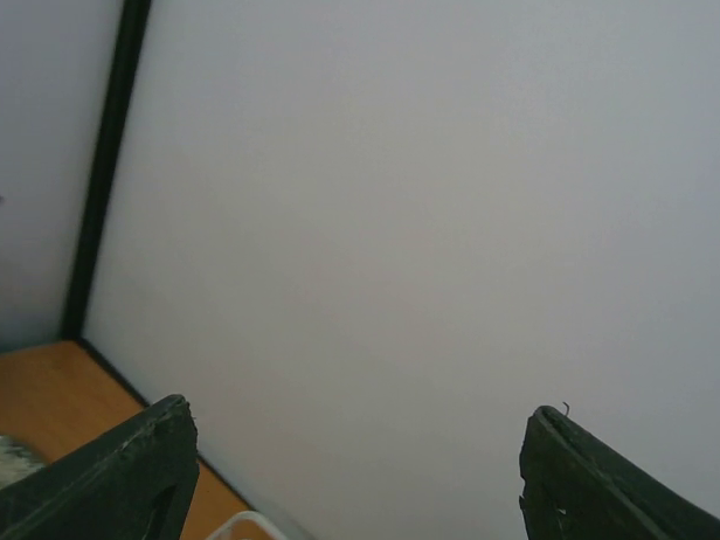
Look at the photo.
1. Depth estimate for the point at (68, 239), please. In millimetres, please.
about 789 millimetres
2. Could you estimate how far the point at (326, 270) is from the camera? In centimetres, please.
about 55.8 centimetres
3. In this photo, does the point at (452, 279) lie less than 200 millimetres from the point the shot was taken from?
no
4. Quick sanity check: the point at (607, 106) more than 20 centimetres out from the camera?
yes
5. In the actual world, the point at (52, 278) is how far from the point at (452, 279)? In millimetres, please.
about 715 millimetres
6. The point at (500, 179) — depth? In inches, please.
about 17.4 inches
